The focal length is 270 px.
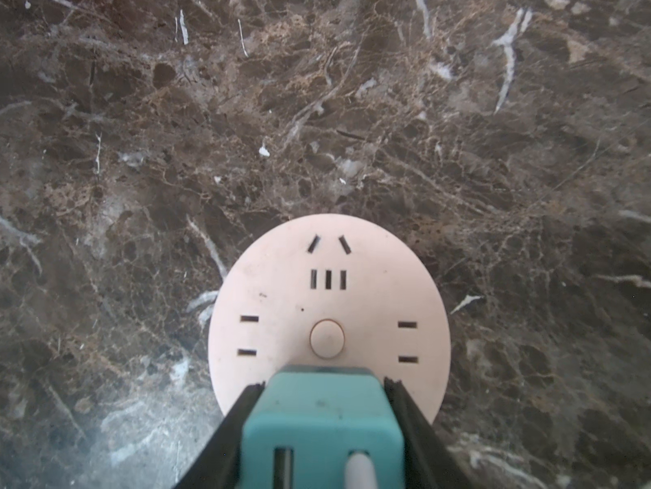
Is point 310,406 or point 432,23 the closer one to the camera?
point 310,406

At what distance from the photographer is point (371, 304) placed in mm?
111

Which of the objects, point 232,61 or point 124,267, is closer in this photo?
point 124,267

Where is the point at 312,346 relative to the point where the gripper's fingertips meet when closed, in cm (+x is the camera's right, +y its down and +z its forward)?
(-0.5, -1.3, 1.2)

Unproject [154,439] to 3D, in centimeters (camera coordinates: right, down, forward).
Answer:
(-8.7, 9.2, 13.7)

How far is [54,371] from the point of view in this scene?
5.73 inches

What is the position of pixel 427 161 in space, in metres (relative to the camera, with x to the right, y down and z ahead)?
(0.058, -0.044, 0.156)

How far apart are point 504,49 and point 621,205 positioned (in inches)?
4.14

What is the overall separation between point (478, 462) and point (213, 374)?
0.13 meters

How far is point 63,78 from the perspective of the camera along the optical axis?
0.18 meters

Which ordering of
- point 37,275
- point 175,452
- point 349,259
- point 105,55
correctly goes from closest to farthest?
point 349,259
point 175,452
point 37,275
point 105,55

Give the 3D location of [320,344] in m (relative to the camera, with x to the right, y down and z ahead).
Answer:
(-0.002, 0.037, 0.108)

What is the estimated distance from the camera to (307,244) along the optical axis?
11.7cm

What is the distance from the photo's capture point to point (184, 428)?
0.14m

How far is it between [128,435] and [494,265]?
20.5 centimetres

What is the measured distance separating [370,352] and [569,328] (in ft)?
0.35

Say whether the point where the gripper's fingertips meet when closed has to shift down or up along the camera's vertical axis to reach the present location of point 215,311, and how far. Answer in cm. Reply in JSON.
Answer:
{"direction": "up", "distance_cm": 2.4}

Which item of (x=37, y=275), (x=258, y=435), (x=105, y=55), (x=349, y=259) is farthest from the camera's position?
(x=105, y=55)

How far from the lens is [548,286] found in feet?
0.46

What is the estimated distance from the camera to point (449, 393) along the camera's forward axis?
13.4 cm

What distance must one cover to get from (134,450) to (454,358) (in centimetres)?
16.6

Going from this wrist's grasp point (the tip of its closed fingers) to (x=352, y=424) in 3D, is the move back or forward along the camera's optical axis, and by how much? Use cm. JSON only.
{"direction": "back", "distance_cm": 3.5}

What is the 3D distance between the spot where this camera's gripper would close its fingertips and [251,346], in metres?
0.04

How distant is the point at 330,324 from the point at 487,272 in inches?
3.58

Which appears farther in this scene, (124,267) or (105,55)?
(105,55)

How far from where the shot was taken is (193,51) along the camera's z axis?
0.18 metres

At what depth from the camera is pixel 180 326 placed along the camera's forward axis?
0.15 meters
